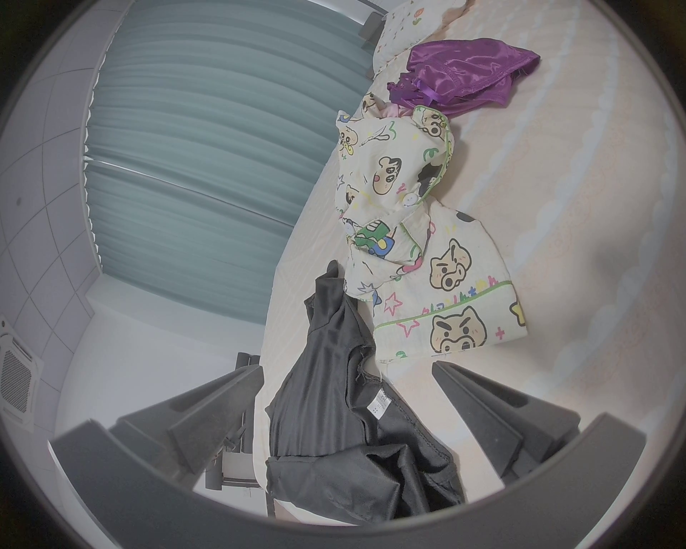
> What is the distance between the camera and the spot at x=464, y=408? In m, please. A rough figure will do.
0.06 metres.
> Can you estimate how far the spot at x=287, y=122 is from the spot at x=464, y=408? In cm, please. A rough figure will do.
160 centimetres.
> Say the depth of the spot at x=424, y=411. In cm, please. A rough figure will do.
13 centimetres.
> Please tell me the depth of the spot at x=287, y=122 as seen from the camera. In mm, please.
1074 millimetres.
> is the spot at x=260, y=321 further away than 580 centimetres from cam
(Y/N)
N.
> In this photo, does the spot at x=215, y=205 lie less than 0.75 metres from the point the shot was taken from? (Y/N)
N.
